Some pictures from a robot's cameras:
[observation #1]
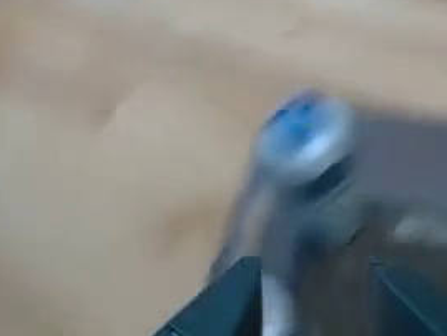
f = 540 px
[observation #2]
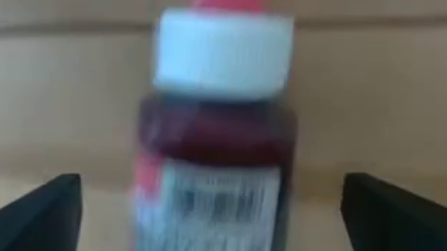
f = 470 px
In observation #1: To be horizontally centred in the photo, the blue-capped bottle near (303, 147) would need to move left.
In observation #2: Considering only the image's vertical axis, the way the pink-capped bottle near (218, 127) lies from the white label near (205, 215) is up.
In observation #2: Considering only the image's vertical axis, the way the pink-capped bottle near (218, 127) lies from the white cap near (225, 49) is down.
